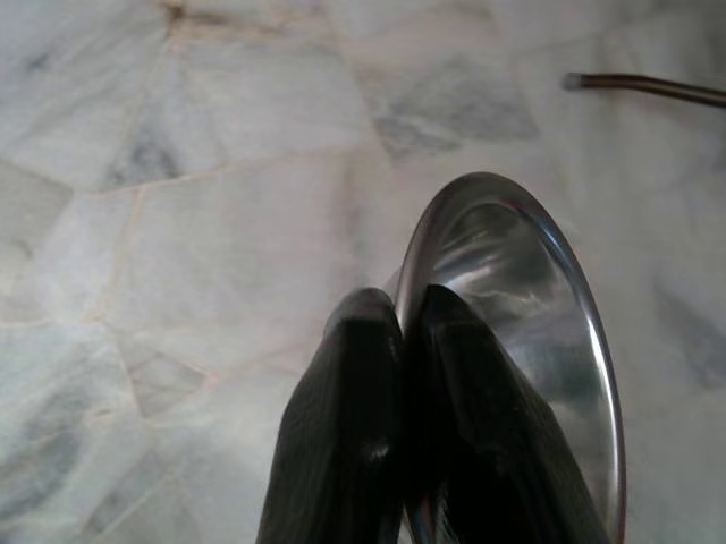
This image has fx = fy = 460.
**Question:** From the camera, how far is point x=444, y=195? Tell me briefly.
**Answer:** Roughly 11.1 cm from the viewpoint.

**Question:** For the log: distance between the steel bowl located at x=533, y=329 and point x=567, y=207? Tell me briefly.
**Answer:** Roughly 67.5 cm.

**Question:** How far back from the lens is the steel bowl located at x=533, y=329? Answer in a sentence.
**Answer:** Its depth is about 17.4 cm.

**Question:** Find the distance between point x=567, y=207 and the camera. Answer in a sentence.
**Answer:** That's 77.5 cm.

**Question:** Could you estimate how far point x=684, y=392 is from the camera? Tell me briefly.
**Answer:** 78.5 cm from the camera.

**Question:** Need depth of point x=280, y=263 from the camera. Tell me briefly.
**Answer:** 69.2 cm from the camera.

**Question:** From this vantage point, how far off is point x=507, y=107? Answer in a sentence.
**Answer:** It's roughly 78.2 cm from the lens.

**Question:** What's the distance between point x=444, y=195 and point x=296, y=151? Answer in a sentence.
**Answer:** I'd say 66.6 cm.

